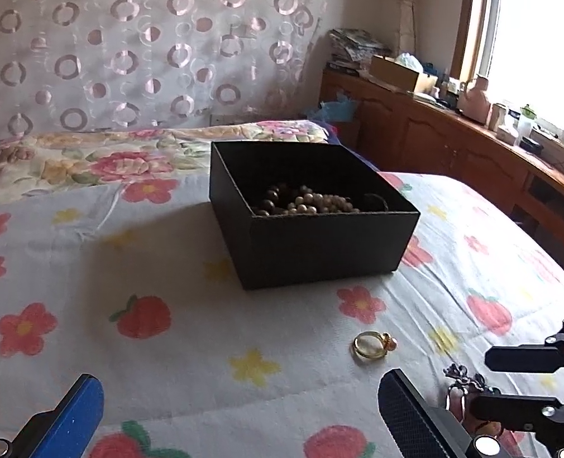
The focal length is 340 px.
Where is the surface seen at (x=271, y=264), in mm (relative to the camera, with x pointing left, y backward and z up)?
(7, -213, -22)

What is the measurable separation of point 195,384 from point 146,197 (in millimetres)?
202

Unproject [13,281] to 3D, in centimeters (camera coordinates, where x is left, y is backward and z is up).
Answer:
(19.1, -18.9, -3.1)

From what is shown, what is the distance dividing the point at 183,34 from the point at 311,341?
199.9cm

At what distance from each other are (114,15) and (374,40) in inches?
64.33

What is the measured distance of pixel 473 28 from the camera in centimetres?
155.0

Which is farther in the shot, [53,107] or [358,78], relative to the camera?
[358,78]

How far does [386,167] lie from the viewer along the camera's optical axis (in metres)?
1.841

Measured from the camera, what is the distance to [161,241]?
253 mm

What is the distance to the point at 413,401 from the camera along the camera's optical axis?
0.279 feet

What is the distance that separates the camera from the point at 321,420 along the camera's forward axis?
0.498ft

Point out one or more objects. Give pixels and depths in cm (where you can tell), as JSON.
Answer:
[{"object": "cluttered wooden cabinet", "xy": [493, 144], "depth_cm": 122.9}, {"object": "jewelled hair comb", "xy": [463, 381], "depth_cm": 17.7}, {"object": "gold ring", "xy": [371, 345]}, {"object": "strawberry-print bedspread", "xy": [186, 345], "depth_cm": 17.7}, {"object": "floral quilt", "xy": [109, 160], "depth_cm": 99.7}, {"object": "black open box", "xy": [314, 245], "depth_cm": 21.7}]

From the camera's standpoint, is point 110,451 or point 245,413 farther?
point 245,413

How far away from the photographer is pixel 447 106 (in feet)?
5.385

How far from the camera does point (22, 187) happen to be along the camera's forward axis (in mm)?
756

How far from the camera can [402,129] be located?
5.562ft

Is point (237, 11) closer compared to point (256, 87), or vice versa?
point (237, 11)

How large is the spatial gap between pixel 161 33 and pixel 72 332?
6.423 feet
